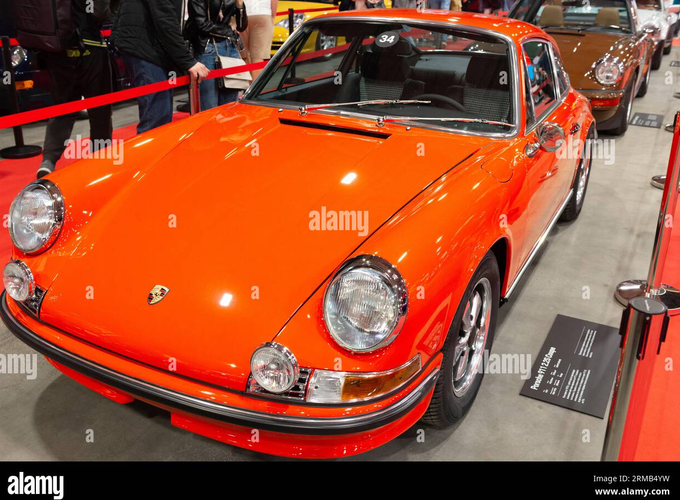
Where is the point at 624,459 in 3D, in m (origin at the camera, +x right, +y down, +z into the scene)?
(0.91, 0.67, 2.00)

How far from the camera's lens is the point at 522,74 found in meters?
2.93

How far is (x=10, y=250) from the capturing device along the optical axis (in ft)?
12.4

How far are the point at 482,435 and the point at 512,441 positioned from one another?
0.12 metres

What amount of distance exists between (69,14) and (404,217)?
3240 millimetres

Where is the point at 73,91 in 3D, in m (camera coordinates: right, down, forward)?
(-1.94, -1.16, 4.53)

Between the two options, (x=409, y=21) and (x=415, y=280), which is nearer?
(x=415, y=280)

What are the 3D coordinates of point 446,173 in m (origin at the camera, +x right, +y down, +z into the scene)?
(0.42, -0.30, 2.46)

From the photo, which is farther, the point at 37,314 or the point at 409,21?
the point at 409,21

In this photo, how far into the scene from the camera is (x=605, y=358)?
2959mm

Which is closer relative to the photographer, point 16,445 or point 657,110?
point 16,445

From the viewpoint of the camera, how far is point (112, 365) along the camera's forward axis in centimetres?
199

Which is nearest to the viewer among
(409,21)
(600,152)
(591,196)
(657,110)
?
(409,21)

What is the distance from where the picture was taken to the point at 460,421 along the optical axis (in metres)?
2.51

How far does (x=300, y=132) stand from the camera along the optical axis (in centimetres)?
287

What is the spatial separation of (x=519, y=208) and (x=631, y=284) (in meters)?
1.36

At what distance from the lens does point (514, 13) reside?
23.1 ft

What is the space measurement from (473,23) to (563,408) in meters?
1.88

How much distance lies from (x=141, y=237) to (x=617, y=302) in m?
2.60

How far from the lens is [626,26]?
22.1ft

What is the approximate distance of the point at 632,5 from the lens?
691 cm

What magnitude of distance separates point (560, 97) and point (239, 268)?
2.51 meters

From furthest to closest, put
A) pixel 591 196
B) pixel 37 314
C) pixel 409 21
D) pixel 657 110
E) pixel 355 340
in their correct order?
pixel 657 110
pixel 591 196
pixel 409 21
pixel 37 314
pixel 355 340
